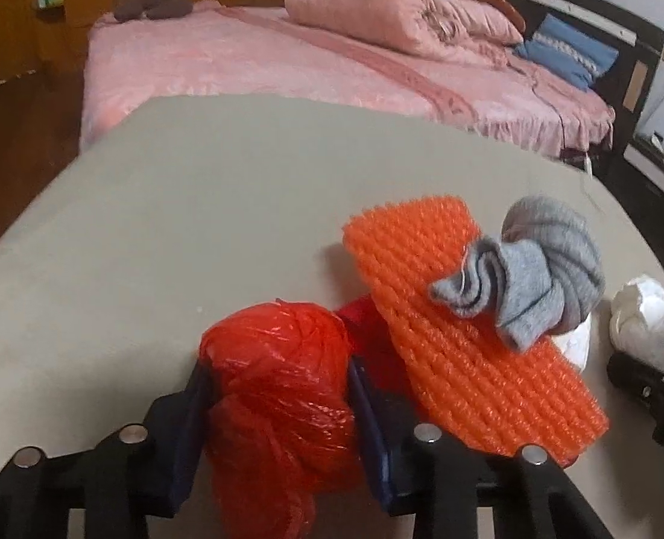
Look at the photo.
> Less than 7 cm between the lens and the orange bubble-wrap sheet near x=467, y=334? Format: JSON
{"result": false}
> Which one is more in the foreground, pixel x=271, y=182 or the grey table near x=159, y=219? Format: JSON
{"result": "grey table near x=159, y=219"}
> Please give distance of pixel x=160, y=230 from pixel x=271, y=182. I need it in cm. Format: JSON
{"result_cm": 8.1}
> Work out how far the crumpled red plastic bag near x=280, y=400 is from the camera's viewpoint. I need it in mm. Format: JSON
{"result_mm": 94}
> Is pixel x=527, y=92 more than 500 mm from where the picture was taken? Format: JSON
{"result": true}
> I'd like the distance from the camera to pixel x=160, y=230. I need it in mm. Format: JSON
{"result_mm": 186}
